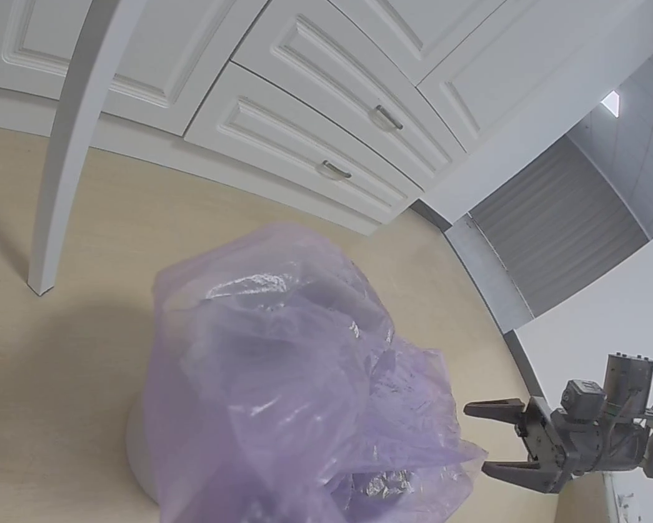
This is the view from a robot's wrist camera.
Depth comparison of the spot at 383,101 and the spot at 58,68: the farther is the spot at 383,101.
Given the spot at 425,62 and the spot at 90,492, the farther one from the lens is the spot at 425,62.
The camera is separated from the spot at 102,86 by 0.184 m.
Along the camera's viewing axis, the spot at 60,426 is 0.226 m out.
